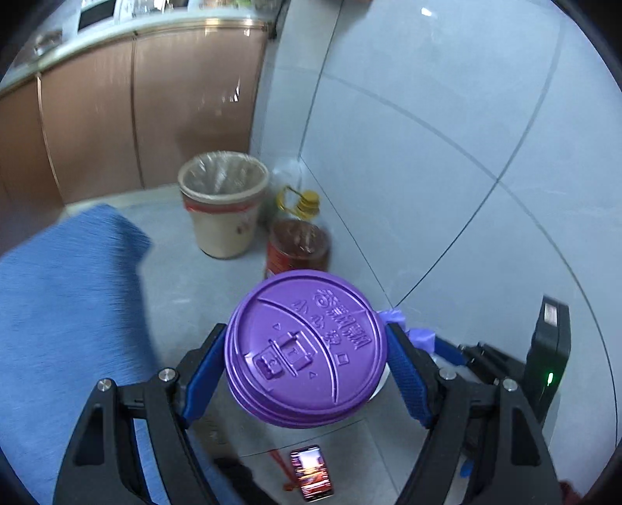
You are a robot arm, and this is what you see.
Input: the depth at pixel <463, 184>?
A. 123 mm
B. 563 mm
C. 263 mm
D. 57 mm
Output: C. 263 mm
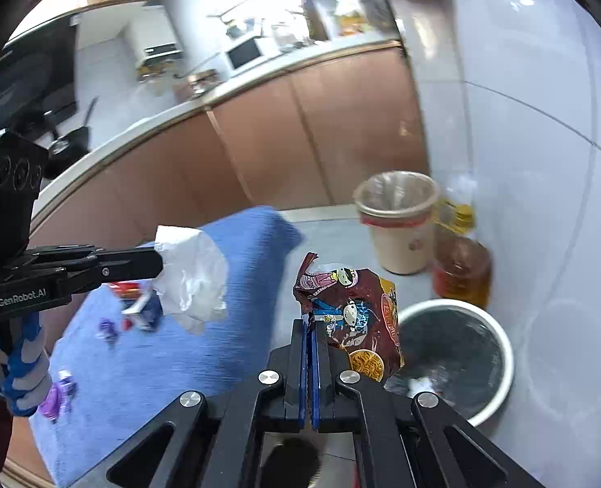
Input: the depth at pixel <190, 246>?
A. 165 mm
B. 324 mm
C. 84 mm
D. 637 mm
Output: A. 165 mm
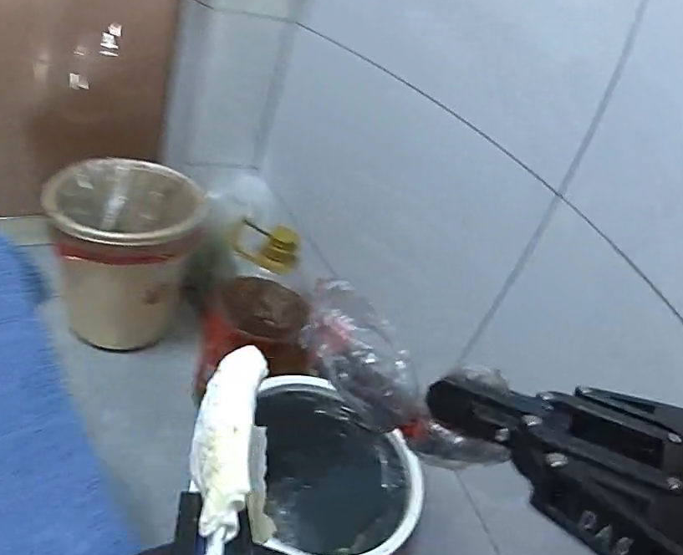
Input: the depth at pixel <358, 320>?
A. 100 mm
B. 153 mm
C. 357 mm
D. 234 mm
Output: D. 234 mm
